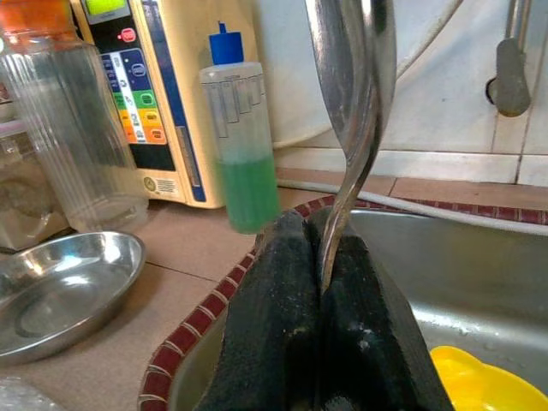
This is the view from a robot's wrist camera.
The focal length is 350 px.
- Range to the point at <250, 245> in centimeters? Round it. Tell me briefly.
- Around 36 cm.
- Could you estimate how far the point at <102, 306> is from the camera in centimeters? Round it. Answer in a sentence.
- The point at <102, 306> sits about 26 cm away.
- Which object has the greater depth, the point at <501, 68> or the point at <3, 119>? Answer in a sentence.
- I'd go with the point at <3, 119>.
